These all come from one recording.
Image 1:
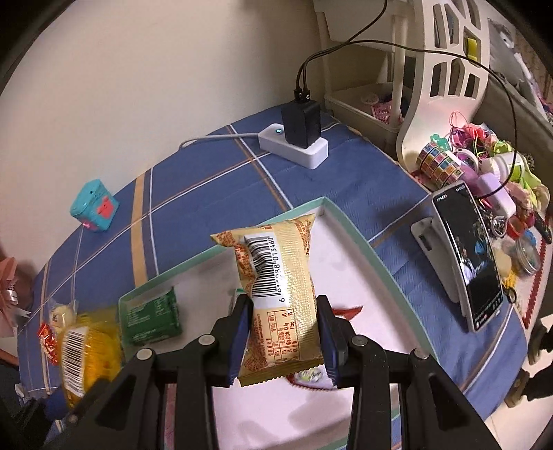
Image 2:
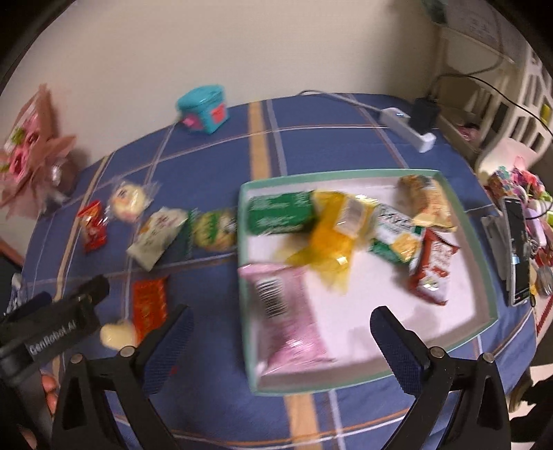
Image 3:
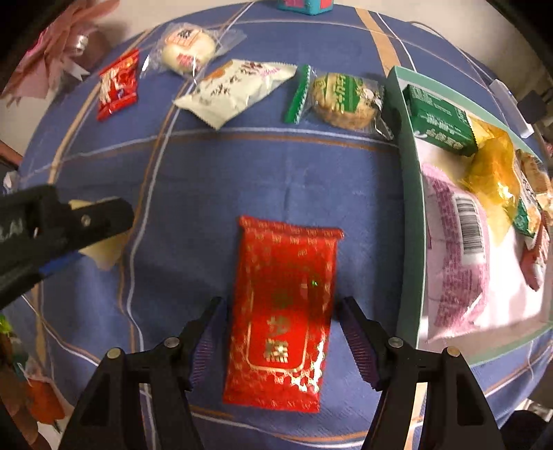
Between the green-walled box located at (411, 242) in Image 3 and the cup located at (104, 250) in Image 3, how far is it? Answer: 6.9 in
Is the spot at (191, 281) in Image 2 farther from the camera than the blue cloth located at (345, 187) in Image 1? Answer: No
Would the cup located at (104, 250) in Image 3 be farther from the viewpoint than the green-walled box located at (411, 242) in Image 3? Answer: No
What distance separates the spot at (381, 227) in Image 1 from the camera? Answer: 9.4 in
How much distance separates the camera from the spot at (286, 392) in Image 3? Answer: 3.9 in
